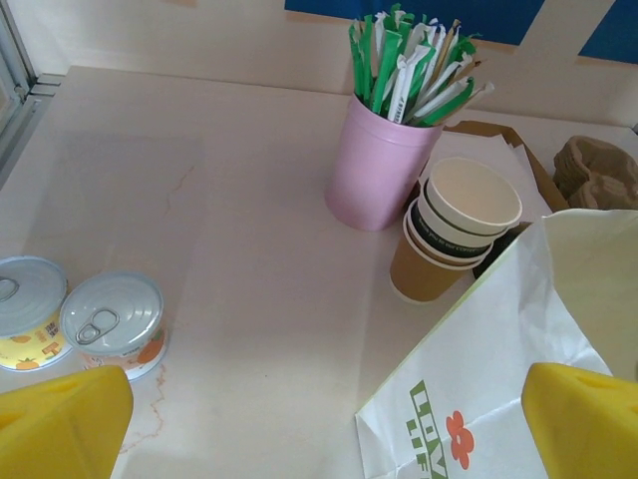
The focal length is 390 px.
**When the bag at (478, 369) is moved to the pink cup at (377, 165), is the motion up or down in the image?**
Up

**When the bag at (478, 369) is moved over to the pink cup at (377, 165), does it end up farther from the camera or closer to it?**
Farther

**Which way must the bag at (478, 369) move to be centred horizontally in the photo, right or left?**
Left

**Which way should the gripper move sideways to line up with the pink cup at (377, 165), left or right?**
Right

